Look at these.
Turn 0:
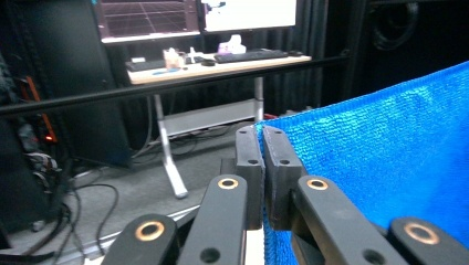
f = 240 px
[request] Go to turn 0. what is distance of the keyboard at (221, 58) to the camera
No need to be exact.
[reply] 1.4 meters
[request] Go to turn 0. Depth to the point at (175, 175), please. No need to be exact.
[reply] 1.6 meters
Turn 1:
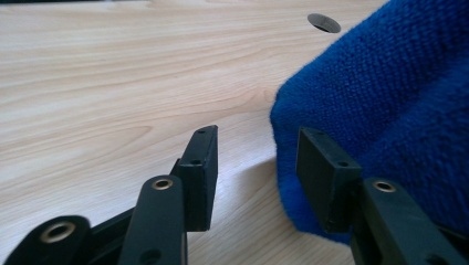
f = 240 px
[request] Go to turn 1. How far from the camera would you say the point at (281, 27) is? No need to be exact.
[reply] 0.3 meters
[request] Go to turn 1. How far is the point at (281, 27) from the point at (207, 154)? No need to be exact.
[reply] 0.3 meters
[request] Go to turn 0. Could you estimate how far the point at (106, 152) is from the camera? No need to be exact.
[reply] 1.5 meters
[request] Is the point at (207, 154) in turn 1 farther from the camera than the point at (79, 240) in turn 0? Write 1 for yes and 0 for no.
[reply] 0
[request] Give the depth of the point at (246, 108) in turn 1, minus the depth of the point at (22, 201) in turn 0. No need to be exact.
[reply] -1.0 meters
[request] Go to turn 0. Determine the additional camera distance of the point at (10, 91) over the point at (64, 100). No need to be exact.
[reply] 0.6 meters
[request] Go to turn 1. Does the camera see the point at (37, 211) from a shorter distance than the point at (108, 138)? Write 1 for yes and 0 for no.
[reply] 1
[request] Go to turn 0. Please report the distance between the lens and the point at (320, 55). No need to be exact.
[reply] 1.4 meters
